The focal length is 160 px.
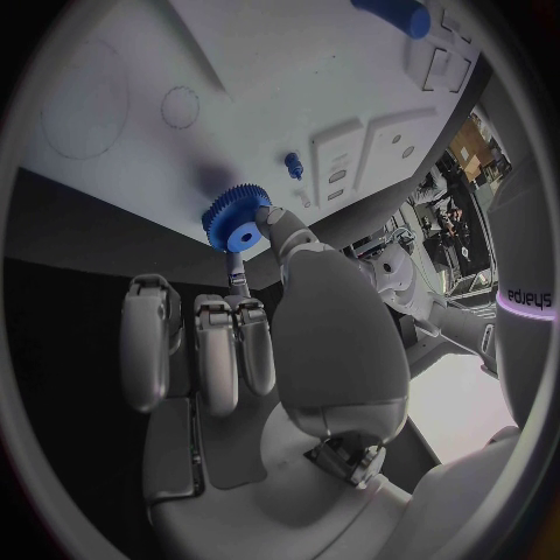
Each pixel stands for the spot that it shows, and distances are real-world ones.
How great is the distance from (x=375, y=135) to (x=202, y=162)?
0.17 meters

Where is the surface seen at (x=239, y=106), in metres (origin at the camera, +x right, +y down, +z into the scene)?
(-0.023, -0.088, 0.075)

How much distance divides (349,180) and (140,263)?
11.65 inches

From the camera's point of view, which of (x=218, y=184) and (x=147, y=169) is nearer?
(x=147, y=169)

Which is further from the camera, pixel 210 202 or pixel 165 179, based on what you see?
pixel 210 202

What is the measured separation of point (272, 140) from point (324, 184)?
91 millimetres

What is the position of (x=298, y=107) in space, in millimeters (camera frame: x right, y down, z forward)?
(16, -100, 88)

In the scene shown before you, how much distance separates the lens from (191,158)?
9.2cm

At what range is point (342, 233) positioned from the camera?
1.420ft

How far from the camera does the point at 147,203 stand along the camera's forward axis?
0.10 metres

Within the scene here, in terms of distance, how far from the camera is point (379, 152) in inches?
5.56

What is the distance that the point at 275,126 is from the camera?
0.10 m

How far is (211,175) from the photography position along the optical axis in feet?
0.38

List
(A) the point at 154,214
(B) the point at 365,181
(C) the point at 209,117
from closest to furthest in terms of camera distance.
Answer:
(C) the point at 209,117 → (A) the point at 154,214 → (B) the point at 365,181

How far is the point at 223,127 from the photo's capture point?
84mm

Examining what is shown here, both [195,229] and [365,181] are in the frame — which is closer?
[195,229]

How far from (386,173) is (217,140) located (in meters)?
0.25

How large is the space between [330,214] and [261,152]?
195mm

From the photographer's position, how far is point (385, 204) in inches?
13.55

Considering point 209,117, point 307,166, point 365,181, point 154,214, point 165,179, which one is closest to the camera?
point 209,117

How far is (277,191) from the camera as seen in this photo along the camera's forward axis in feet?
0.56

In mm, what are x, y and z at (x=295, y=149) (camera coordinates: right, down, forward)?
(18, -95, 125)
